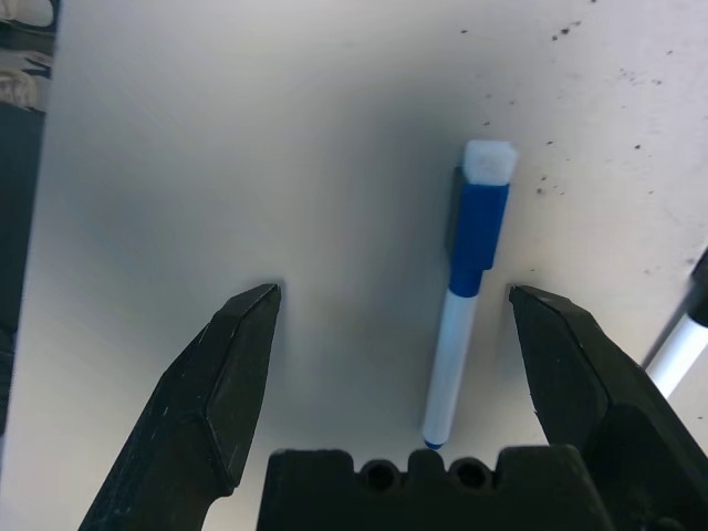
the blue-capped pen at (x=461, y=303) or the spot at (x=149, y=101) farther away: The blue-capped pen at (x=461, y=303)
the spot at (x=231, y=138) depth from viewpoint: 10.5 centimetres
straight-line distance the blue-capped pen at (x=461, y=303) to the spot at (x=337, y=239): 4.0 centimetres
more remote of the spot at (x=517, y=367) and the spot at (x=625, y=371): The spot at (x=517, y=367)
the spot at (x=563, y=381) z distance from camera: 9.2 centimetres
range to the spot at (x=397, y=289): 12.6 centimetres
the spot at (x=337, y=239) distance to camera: 11.8 centimetres
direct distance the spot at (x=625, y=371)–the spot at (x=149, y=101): 11.6 centimetres
